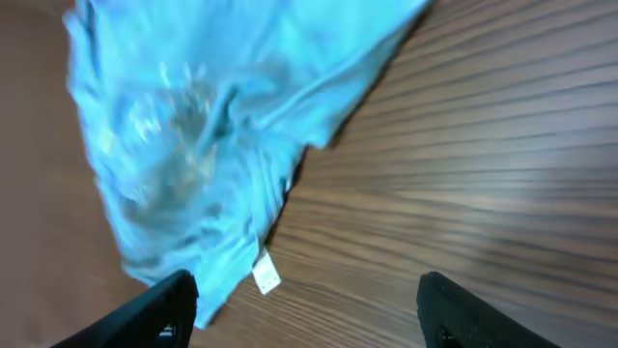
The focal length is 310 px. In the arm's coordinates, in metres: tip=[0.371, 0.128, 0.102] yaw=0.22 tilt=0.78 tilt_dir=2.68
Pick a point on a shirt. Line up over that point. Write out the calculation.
Shirt: pixel (212, 126)
Going straight down, the gripper lands at: (424, 237)
Offset right in the picture ≈ -0.195 m
Offset up in the picture ≈ 0.085 m
Picture right, in the arm's axes = (cos(yaw), sin(yaw)) = (cos(0.22), sin(0.22)) = (0.976, 0.218)
Picture up, in the arm's axes = (-sin(yaw), cos(yaw)) = (-0.218, 0.976)
Move = offset right × picture right + offset up × picture up = -0.195 × (0.976, 0.218) + 0.085 × (-0.218, 0.976) = (-0.209, 0.040) m
New position = tip + move = (0.371, 0.128) + (-0.209, 0.040) = (0.162, 0.168) m
Length of the move = √((-0.209)² + 0.040²) = 0.213 m
Lined up before moving (within 0.02 m)? 0.213 ≥ 0.02, so no
